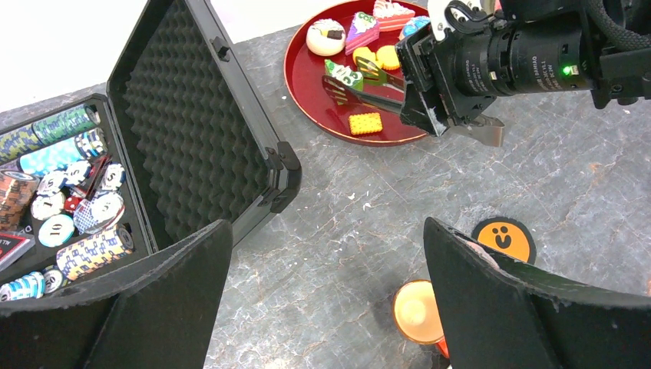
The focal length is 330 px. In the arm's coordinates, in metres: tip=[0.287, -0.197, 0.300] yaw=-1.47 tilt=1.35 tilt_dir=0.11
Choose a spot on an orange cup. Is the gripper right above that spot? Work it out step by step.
Orange cup: pixel (417, 318)
Going straight down, the gripper lands at: (335, 305)
Offset right in the image ≈ 0.086 m
Offset up in the image ≈ -0.020 m
Image right, in the arm's axes = (cos(yaw), sin(yaw)) = (cos(-1.47), sin(-1.47)) = (0.101, -0.995)
Image up, in the arm's axes = (-sin(yaw), cos(yaw)) = (0.995, 0.101)
Move = offset right · image right + offset up · image up = 0.086 · (0.101, -0.995) + (-0.020) · (0.995, 0.101) = (-0.011, -0.088) m
Goal = tip + move = (0.287, -0.197) + (-0.011, -0.088) = (0.276, -0.285) m
Length of the move = √((-0.011)² + (-0.088)²) = 0.089 m
Lined up (within 0.02 m)? 0.089 ≥ 0.02, so no
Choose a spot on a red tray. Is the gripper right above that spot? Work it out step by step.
Red tray: pixel (328, 114)
Going straight down, the gripper lands at: (335, 305)
Offset right in the image ≈ -0.006 m
Offset up in the image ≈ 0.278 m
Image right, in the arm's axes = (cos(yaw), sin(yaw)) = (cos(-1.47), sin(-1.47)) = (0.101, -0.995)
Image up, in the arm's axes = (-sin(yaw), cos(yaw)) = (0.995, 0.101)
Move = offset right · image right + offset up · image up = -0.006 · (0.101, -0.995) + 0.278 · (0.995, 0.101) = (0.276, 0.034) m
Goal = tip + move = (0.287, -0.197) + (0.276, 0.034) = (0.563, -0.163) m
Length of the move = √(0.276² + 0.034²) = 0.278 m
Lined up (within 0.02 m)? 0.278 ≥ 0.02, so no
